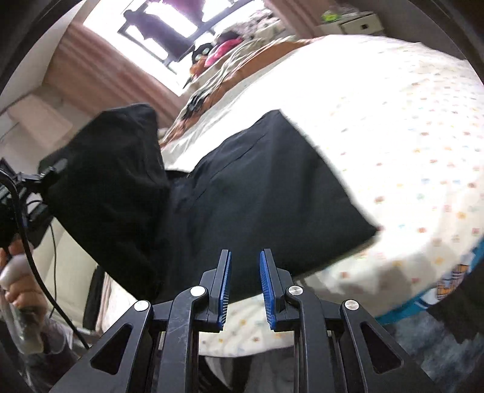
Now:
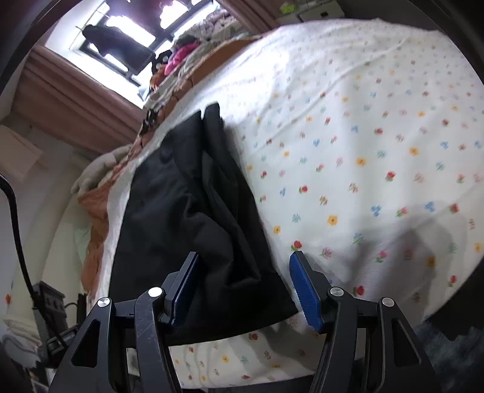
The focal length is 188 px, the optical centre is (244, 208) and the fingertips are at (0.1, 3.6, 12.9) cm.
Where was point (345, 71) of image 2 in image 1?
[398, 88]
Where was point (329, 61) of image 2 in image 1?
[385, 78]
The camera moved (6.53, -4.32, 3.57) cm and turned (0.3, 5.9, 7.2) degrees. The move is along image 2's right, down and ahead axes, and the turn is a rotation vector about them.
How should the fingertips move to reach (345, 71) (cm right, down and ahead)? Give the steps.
Same point in image 1: (398, 88)
Lens distortion: too large to triangulate
Depth ≈ 13.5 cm
Right of the camera ≈ 10.4 cm
Down from the camera ≈ -14.3 cm
Offset = (right, down, depth) − fingertips = (10.4, -14.3, 13.5) − (0.1, 3.6, 12.9) = (10.3, -17.9, 0.6) cm
Would the fingertips close on that exact spot? no
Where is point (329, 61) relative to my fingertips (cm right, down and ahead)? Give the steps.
Same point in image 1: (385, 78)
Lens distortion: too large to triangulate
Depth ≈ 15.5 cm
Right of the camera ≈ 10.1 cm
Down from the camera ≈ -17.5 cm
Offset = (right, down, depth) − fingertips = (10.1, -17.5, 15.5) − (0.1, 3.6, 12.9) = (10.0, -21.1, 2.6) cm
Would the fingertips close on that exact spot? no
